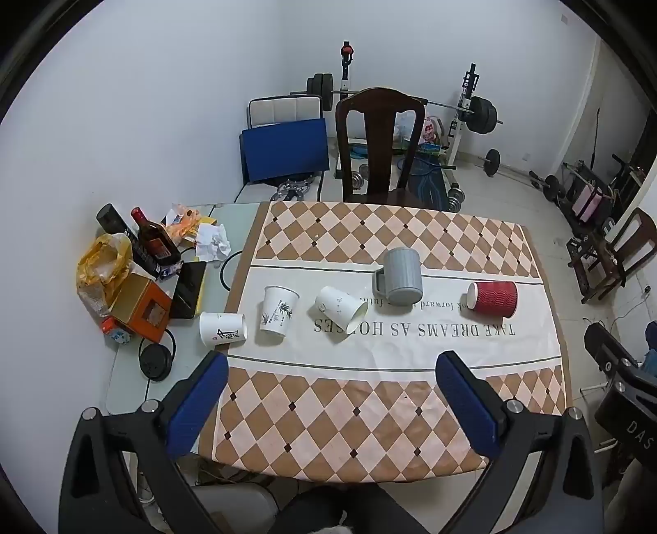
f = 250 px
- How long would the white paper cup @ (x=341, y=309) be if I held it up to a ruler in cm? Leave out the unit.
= 10.6
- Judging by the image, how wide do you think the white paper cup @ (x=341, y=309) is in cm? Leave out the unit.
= 5.9
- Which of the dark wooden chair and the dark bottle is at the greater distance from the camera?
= dark wooden chair
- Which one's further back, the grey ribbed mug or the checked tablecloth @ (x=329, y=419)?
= grey ribbed mug
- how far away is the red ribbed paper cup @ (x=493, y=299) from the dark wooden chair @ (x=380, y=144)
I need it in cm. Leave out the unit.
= 86.9
